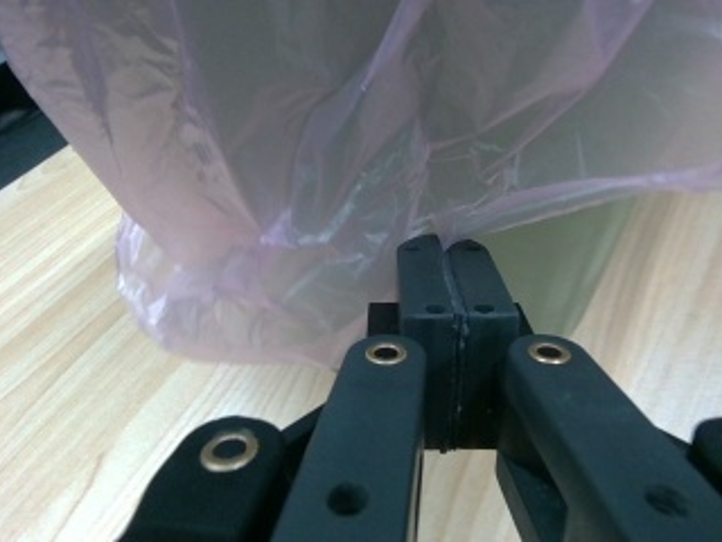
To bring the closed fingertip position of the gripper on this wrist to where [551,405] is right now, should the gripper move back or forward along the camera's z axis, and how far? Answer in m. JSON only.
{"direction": "back", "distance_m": 0.049}

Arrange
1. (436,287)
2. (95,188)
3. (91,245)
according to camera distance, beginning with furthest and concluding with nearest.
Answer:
1. (95,188)
2. (91,245)
3. (436,287)

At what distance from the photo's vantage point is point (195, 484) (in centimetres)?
5.5

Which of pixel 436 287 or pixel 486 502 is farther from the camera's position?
pixel 486 502

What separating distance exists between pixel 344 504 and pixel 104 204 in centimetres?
34.2

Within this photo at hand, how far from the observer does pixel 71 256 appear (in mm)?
312

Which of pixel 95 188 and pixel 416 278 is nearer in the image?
pixel 416 278

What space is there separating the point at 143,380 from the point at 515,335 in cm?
21.0

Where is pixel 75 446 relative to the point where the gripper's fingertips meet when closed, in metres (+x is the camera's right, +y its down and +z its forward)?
(-0.145, 0.071, 0.114)

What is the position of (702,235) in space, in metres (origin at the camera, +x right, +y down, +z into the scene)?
(0.174, -0.018, 0.234)

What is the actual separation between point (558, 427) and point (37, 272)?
0.332m

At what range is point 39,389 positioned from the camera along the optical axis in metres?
0.250

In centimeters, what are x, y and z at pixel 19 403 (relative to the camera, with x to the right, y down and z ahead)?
(-16.4, 6.4, 24.7)

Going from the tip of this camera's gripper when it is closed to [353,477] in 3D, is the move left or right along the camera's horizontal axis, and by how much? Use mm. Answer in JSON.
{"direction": "left", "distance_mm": 20}

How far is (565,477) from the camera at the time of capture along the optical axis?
56 millimetres

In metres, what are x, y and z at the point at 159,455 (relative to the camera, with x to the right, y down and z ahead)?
(-0.086, 0.079, 0.215)

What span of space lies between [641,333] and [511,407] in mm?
165

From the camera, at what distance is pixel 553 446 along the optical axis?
59 mm

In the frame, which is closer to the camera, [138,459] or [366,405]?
[366,405]

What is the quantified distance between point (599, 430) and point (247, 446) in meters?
0.043

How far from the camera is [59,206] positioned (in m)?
0.349

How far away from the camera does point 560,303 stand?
0.217m

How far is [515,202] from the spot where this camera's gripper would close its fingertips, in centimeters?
3.3

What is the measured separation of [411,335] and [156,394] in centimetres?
18.9

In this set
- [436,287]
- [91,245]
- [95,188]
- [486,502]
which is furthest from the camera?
[95,188]

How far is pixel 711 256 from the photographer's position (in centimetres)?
22.6

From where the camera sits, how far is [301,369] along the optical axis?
228mm
